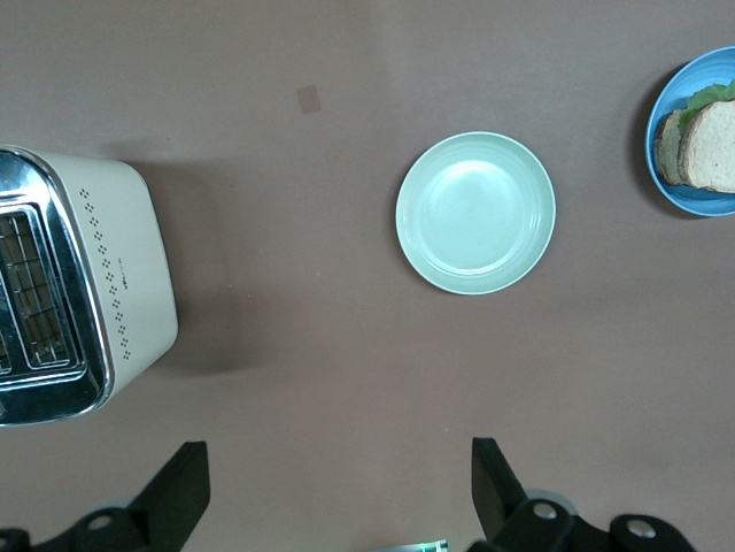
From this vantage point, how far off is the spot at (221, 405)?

Somewhere near 610mm.

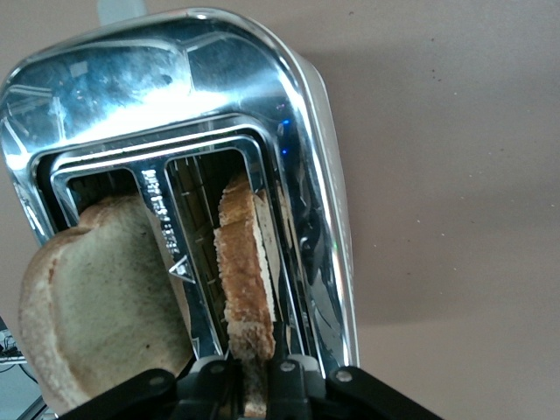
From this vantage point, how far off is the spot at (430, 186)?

Somewhere near 313mm.

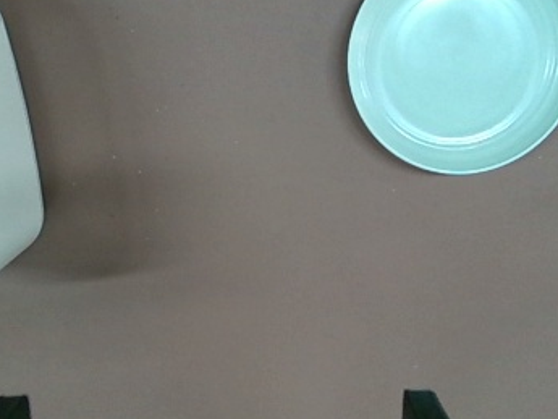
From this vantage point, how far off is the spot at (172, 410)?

Somewhere near 657mm.

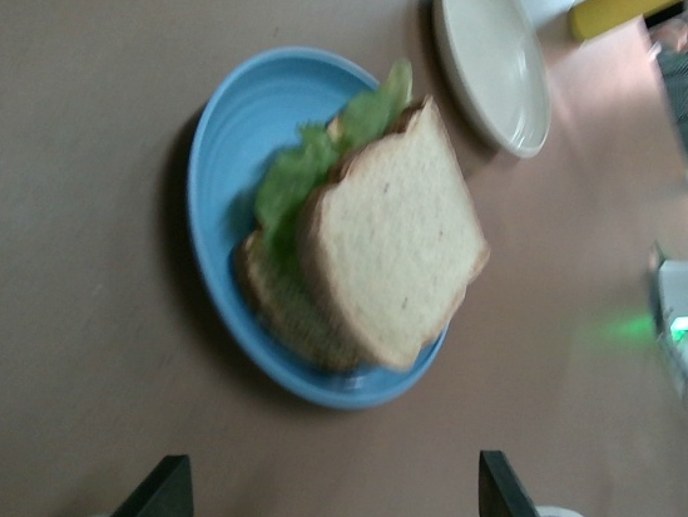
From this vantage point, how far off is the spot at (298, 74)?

Somewhere near 286mm.

